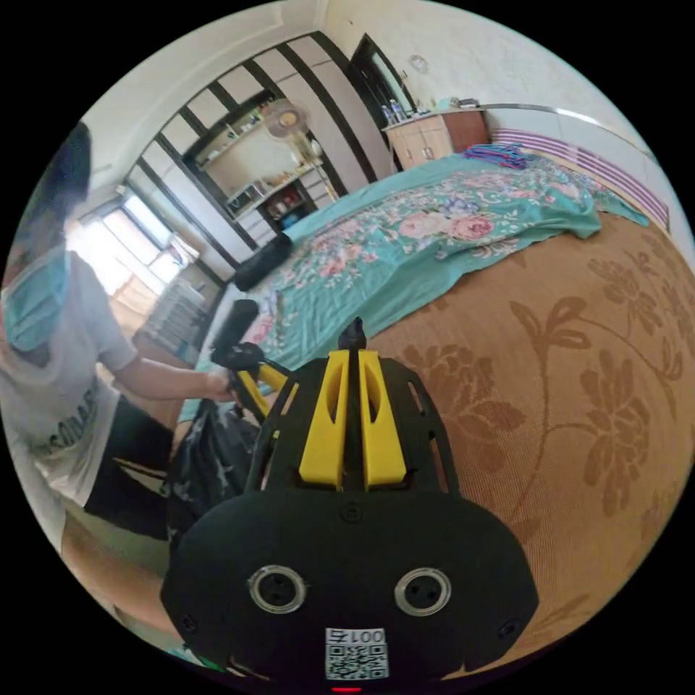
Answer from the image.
Distance of the surface at (322, 244) relative to the surface at (341, 242) (inches)? Return JSON.
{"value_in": 5.1}

Distance of the surface at (255, 245) relative to the surface at (326, 254) (inches)? Return JSON.
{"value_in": 162.9}

Distance of the surface at (250, 246) relative to the surface at (329, 234) (inches)? Return JSON.
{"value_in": 158.6}

In this picture, how far from the camera is the surface at (322, 244) (inches)? Return JSON.
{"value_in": 33.8}

